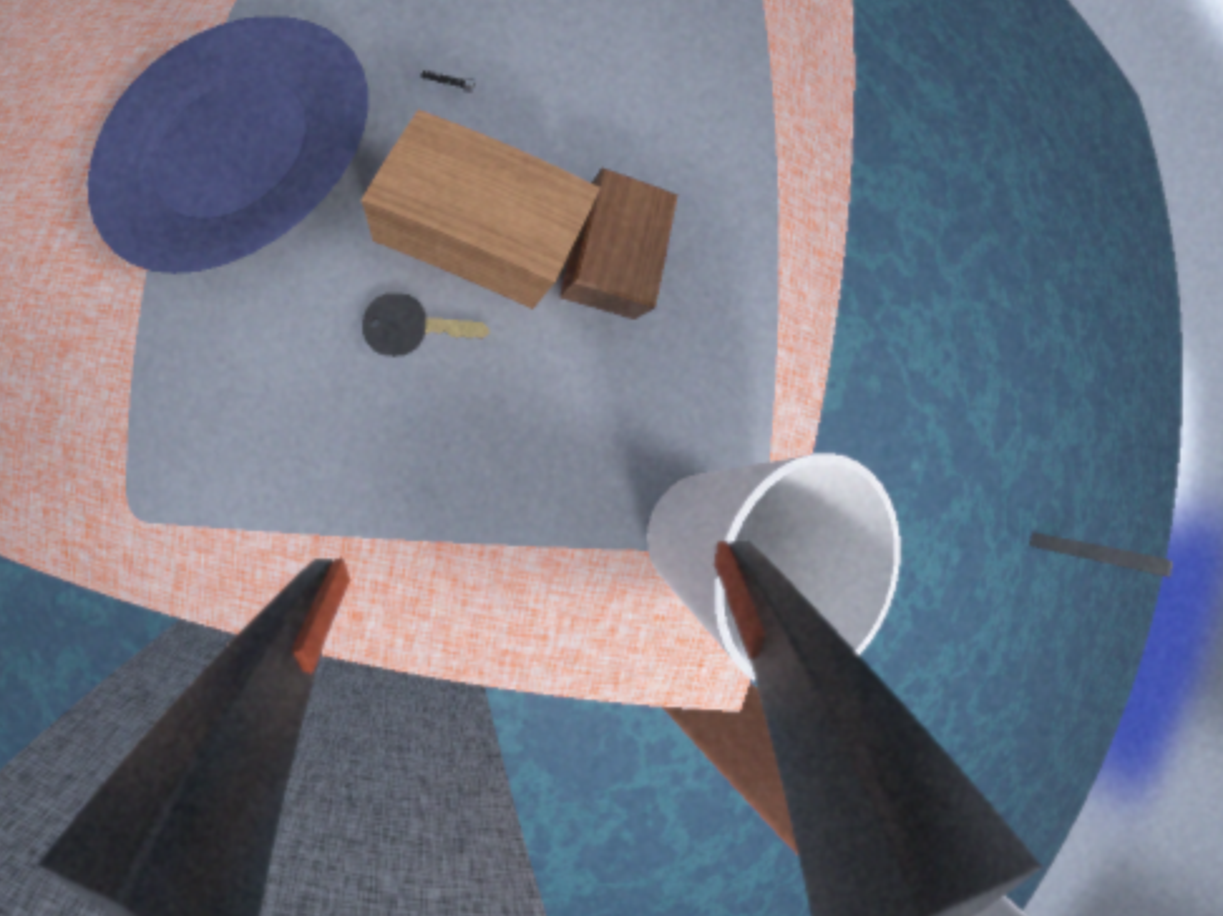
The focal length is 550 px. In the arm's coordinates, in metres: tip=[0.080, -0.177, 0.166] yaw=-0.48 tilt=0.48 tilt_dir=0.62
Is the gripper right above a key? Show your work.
Key: at (408, 325)
Spot straight below the gripper: (483, 505)
Offset right in the image: about -0.028 m
Offset up in the image: about 0.078 m
Image right, in the arm's axes = (cos(yaw), sin(yaw)) = (cos(-0.48), sin(-0.48)) = (0.887, -0.462)
Image up, in the arm's axes = (-sin(yaw), cos(yaw)) = (0.462, 0.887)
Move = offset right * image right + offset up * image up = -0.028 * (0.887, -0.462) + 0.078 * (0.462, 0.887) = (0.011, 0.082) m
Goal = tip + move = (0.080, -0.177) + (0.011, 0.082) = (0.091, -0.095) m
Distance to move = sqrt(0.011^2 + 0.082^2) = 0.083 m
Lined up (within 0.02 m)? 0.083 >= 0.02, so no
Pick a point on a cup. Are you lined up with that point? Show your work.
Cup: at (796, 529)
Spot straight below the gripper: (483, 505)
Offset right in the image: about 0.134 m
Offset up in the image: about -0.018 m
Image right, in the arm's axes = (cos(yaw), sin(yaw)) = (cos(-0.48), sin(-0.48)) = (0.887, -0.462)
Image up, in the arm's axes = (-sin(yaw), cos(yaw)) = (0.462, 0.887)
Move = offset right * image right + offset up * image up = 0.134 * (0.887, -0.462) + (-0.018) * (0.462, 0.887) = (0.111, -0.078) m
Goal = tip + move = (0.080, -0.177) + (0.111, -0.078) = (0.191, -0.255) m
Distance to move = sqrt(0.111^2 + (-0.078)^2) = 0.136 m
Lined up (within 0.02 m)? 0.136 >= 0.02, so no
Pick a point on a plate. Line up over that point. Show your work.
Plate: at (227, 144)
Spot straight below the gripper: (483, 505)
Offset right in the image: about -0.116 m
Offset up in the image: about 0.176 m
Image right, in the arm's axes = (cos(yaw), sin(yaw)) = (cos(-0.48), sin(-0.48)) = (0.887, -0.462)
Image up, in the arm's axes = (-sin(yaw), cos(yaw)) = (0.462, 0.887)
Move = offset right * image right + offset up * image up = -0.116 * (0.887, -0.462) + 0.176 * (0.462, 0.887) = (-0.022, 0.210) m
Goal = tip + move = (0.080, -0.177) + (-0.022, 0.210) = (0.058, 0.033) m
Distance to move = sqrt((-0.022)^2 + 0.210^2) = 0.211 m
Lined up before moving (within 0.02 m)? 0.211 >= 0.02, so no
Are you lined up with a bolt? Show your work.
Bolt: at (449, 81)
Spot straight below the gripper: (483, 505)
Offset right in the image: about -0.011 m
Offset up in the image: about 0.202 m
Image right, in the arm's axes = (cos(yaw), sin(yaw)) = (cos(-0.48), sin(-0.48)) = (0.887, -0.462)
Image up, in the arm's axes = (-sin(yaw), cos(yaw)) = (0.462, 0.887)
Move = offset right * image right + offset up * image up = -0.011 * (0.887, -0.462) + 0.202 * (0.462, 0.887) = (0.084, 0.184) m
Goal = tip + move = (0.080, -0.177) + (0.084, 0.184) = (0.164, 0.007) m
Distance to move = sqrt(0.084^2 + 0.184^2) = 0.202 m
Lined up (within 0.02 m)? 0.202 >= 0.02, so no
